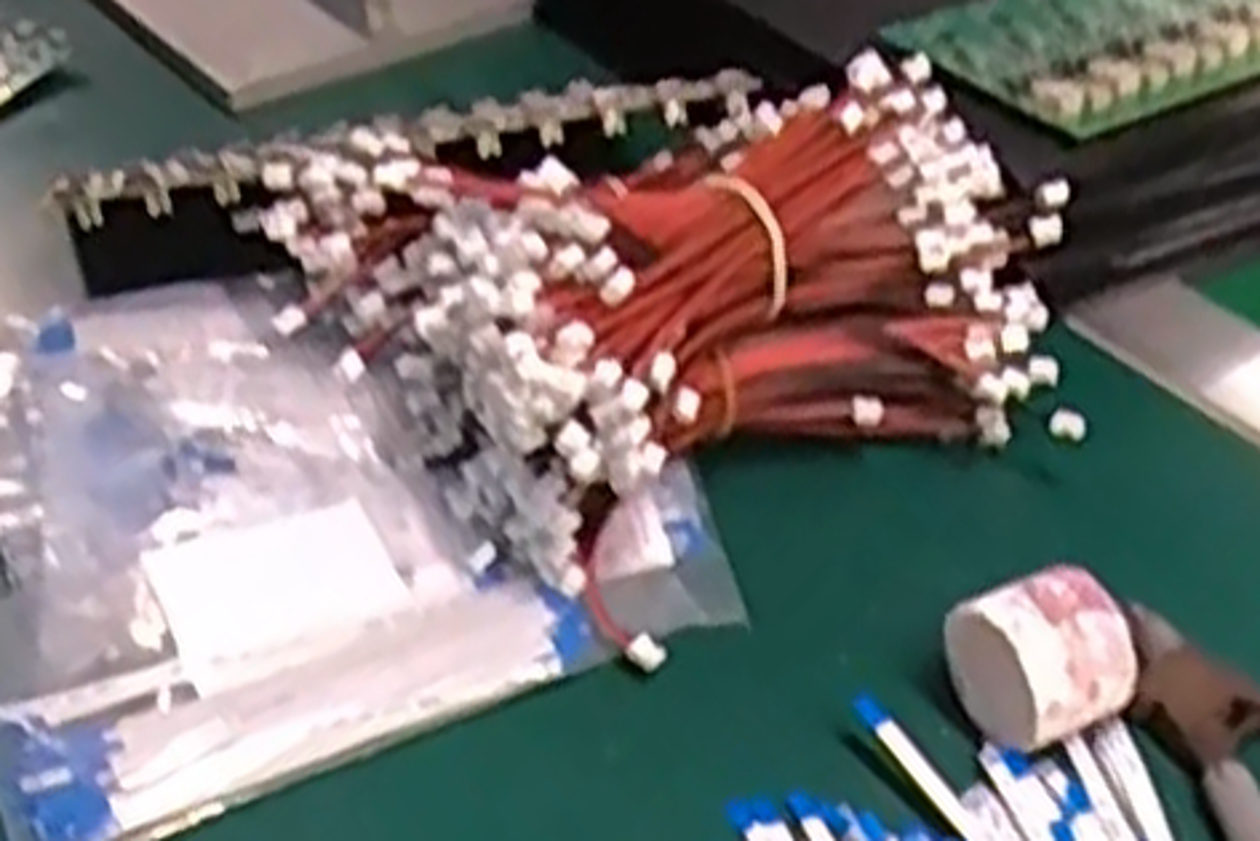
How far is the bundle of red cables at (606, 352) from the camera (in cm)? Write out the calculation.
Endpoints: (275, 322), (1069, 190)
Physical size ~ 20.8 cm
Apparent size = sqrt((1069 - 275)**2 + (322 - 190)**2) = 805 px
Focal length ~ 1780 px
Distance from the camera = focal length * physical size / apparent size = 1780 * 20.8 / 805 = 46.0 cm
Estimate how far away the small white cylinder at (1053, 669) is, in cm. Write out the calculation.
Endpoints: (955, 693), (1129, 622)
Physical size ~ 4.0 cm
Apparent size = sqrt((1129 - 955)**2 + (693 - 622)**2) = 188 px
Distance from the camera = focal length * physical size / apparent size = 1780 * 4.0 / 188 = 37.9 cm
